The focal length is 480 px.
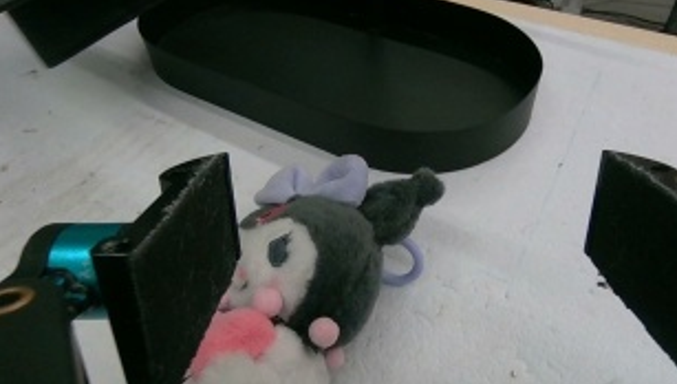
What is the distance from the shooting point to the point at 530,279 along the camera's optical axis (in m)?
0.21

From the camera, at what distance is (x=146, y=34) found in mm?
364

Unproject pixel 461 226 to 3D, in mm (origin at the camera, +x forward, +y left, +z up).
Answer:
(236, -62, -17)

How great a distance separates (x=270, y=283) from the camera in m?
0.16

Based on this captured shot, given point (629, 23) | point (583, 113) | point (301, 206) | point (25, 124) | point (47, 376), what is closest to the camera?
point (47, 376)

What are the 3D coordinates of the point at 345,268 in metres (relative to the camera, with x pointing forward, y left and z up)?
(0.164, -0.003, -0.026)

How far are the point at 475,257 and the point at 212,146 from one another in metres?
0.17

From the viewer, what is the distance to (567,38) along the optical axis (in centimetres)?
36.2

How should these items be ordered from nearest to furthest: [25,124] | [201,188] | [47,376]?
[47,376] → [201,188] → [25,124]

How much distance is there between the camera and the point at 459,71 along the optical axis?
33.5cm

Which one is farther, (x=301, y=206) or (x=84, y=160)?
(x=84, y=160)

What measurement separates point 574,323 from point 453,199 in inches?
3.36

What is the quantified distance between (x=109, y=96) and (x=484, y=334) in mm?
293

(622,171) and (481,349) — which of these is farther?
(481,349)

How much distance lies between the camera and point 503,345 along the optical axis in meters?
0.19

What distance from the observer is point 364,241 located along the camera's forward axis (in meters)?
0.17

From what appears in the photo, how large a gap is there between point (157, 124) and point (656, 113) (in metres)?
0.32

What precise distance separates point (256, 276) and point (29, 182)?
0.19 m

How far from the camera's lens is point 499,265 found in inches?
8.53

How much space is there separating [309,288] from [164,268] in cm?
8.5

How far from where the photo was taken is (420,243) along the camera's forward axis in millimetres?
230

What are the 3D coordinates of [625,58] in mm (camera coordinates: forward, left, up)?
(336, -209, 97)

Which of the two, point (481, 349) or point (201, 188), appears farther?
point (481, 349)
